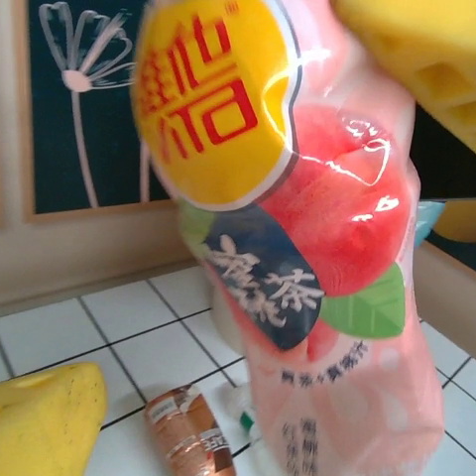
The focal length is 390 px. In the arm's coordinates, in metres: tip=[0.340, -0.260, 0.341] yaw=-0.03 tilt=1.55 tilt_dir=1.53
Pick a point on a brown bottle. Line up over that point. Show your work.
Brown bottle: at (185, 436)
Where the gripper would land: below the image
Error right in the image ≈ -0.024 m
Error up in the image ≈ 0.166 m
Image right, in the arm's axes = (cos(yaw), sin(yaw)) = (cos(-0.03), sin(-0.03)) = (1.000, -0.030)
Image up, in the arm's axes = (-sin(yaw), cos(yaw)) = (0.030, 1.000)
Move = error right * image right + error up * image up = -0.024 * (1.000, -0.030) + 0.166 * (0.030, 1.000) = (-0.019, 0.167) m
Target = tip + move = (0.340, -0.260) + (-0.019, 0.167) = (0.321, -0.093) m
Distance to move = sqrt((-0.019)^2 + 0.167^2) = 0.168 m
Lined up before moving (within 0.02 m)? 0.168 >= 0.02, so no
